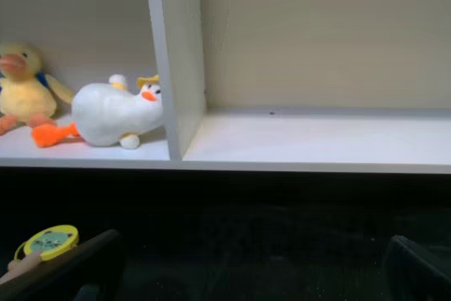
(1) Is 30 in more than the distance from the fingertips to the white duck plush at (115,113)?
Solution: yep
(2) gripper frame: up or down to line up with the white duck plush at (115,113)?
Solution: down
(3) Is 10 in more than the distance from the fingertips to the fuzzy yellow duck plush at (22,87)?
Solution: nope
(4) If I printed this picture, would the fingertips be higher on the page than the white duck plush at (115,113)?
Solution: nope
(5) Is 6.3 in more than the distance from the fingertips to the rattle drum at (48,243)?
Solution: nope
